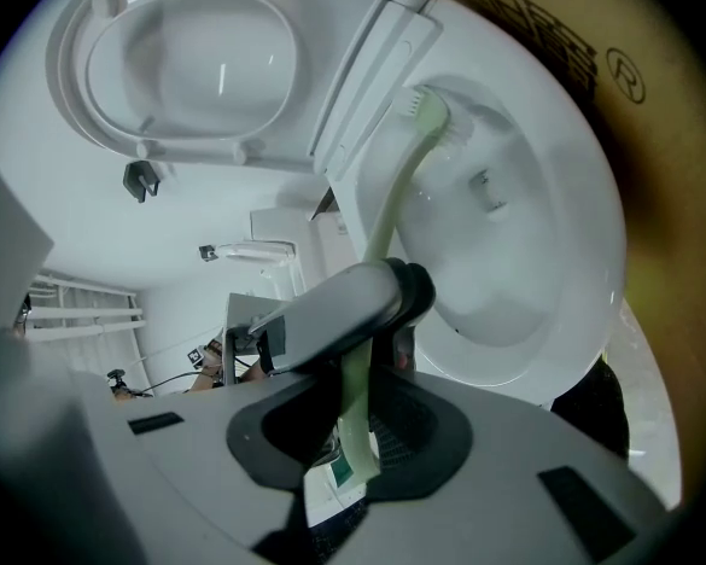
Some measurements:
Report the depth value at pixel 256,273. Approximately 100.4 inches.
Report the point-to-point distance between pixel 401,130 and pixel 256,273. About 109.4 inches.
what is distance between pixel 491,147 and pixel 202,342 About 137.2 inches, straight-line.
Along the viewing direction, how far away is pixel 401,130? Depth: 9.4 inches.
Which object lies further away from the lens, pixel 202,342 or pixel 496,149? That's pixel 202,342.
How far back from the lens is pixel 491,147? It's roughly 8.7 inches from the lens.
Tell me the distance between the camera and pixel 461,374. It's roughly 8.0 inches from the lens.
